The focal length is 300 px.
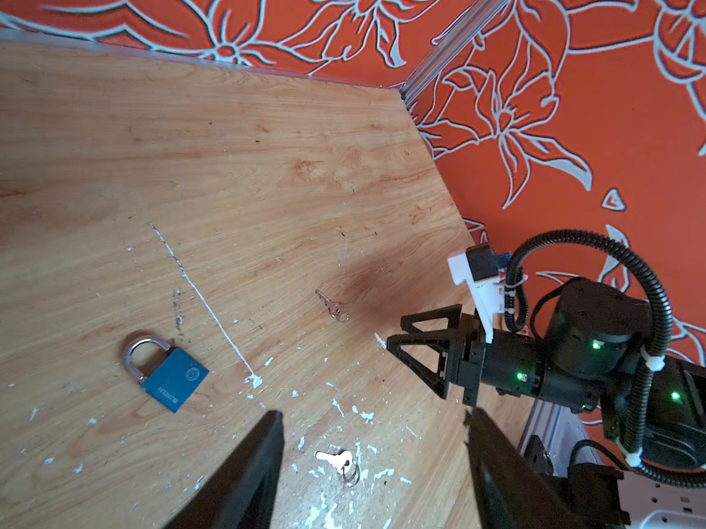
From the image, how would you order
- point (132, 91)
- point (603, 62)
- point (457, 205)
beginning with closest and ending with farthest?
point (132, 91) → point (603, 62) → point (457, 205)

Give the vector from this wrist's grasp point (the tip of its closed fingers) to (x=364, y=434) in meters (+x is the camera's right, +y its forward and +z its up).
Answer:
(0.009, 0.264, -0.141)

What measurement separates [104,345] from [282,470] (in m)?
0.187

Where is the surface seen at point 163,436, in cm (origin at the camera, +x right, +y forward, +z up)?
(-15.3, 25.9, -13.1)

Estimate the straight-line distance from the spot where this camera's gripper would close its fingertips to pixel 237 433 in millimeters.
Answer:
244

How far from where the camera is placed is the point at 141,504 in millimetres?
240

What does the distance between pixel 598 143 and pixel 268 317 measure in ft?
2.111

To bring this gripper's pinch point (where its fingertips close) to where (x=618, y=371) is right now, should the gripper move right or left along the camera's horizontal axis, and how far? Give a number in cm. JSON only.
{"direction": "right", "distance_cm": 21.5}

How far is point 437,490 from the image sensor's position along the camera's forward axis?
39.3 centimetres

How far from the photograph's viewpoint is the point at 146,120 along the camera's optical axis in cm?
33.0

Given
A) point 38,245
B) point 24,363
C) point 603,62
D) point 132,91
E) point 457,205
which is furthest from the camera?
point 457,205

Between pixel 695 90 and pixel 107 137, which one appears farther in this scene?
pixel 695 90

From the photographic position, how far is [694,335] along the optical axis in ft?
1.673

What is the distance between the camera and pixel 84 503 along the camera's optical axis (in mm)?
225

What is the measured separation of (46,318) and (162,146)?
181 millimetres

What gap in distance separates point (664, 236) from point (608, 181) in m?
0.130

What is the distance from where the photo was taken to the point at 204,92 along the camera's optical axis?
38.1cm

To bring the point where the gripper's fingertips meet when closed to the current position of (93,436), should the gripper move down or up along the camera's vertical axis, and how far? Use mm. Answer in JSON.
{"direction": "down", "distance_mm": 70}

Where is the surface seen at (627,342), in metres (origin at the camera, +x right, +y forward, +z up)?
(0.213, 0.217, -0.057)

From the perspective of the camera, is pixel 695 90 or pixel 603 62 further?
pixel 603 62

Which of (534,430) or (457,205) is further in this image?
(457,205)

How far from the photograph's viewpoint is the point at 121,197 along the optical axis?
29.5cm

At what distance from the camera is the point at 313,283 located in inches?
15.20

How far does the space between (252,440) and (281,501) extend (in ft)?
0.884

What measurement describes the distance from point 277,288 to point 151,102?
23.6cm

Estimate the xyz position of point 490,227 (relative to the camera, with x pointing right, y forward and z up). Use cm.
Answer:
(34.3, 71.0, 8.7)

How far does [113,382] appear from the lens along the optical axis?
0.252m
